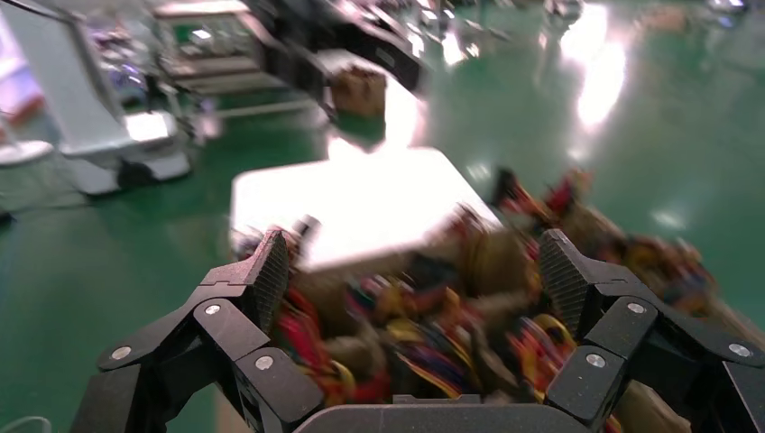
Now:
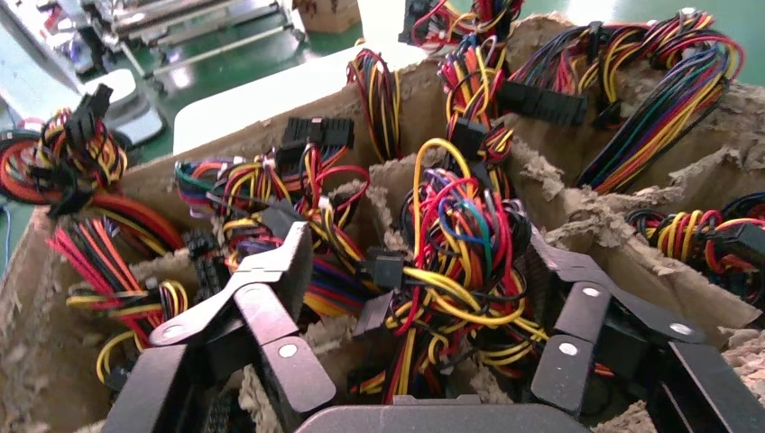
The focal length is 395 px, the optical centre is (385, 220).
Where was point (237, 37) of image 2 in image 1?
[271, 100]
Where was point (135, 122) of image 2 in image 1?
[163, 160]
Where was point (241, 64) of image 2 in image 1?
[270, 126]
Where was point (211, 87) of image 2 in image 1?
[241, 142]
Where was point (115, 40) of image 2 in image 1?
[169, 87]
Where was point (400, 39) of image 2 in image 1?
[485, 204]
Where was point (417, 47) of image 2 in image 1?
[495, 209]
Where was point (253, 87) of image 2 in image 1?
[310, 170]
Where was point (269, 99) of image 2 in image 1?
[323, 185]
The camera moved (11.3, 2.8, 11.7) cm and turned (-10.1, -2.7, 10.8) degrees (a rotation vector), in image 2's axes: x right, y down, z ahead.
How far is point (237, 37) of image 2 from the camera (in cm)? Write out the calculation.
Match in image 1: (271, 100)
Lens distortion: small
Corrected for the turn = (271, 100) rotated by (10.1, 2.7, -10.8) degrees = (256, 45)
Parallax in x = 256 − 237 = 19 px
Pixels from centre = 256 − 385 = -129 px
Depth = (focal length × move right − pixels from centre × move ahead) ÷ parallax = (395 × 11.3 − (-129) × 11.7) ÷ 19 = (4463.5 − (-1509.3)) ÷ 19 = 5972.8 ÷ 19 = 314.4 cm
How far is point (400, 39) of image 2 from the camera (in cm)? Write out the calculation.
Match in image 1: (485, 204)
Lens distortion: small
Corrected for the turn = (485, 204) rotated by (10.1, 2.7, -10.8) degrees = (496, 111)
Parallax in x = 496 − 400 = 96 px
Pixels from centre = 496 − 385 = 111 px
Depth = (focal length × move right − pixels from centre × move ahead) ÷ parallax = (395 × 11.3 − 111 × 11.7) ÷ 96 = (4463.5 − 1298.7) ÷ 96 = 3164.8 ÷ 96 = 33.0 cm
